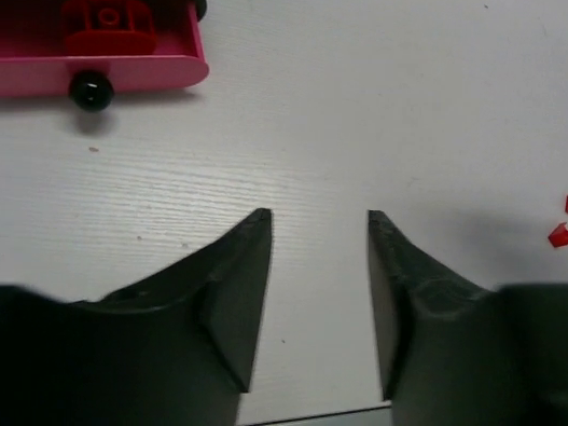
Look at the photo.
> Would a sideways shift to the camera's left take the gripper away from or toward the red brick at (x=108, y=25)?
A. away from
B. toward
B. toward
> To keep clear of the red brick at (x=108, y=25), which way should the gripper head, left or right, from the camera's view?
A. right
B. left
A. right
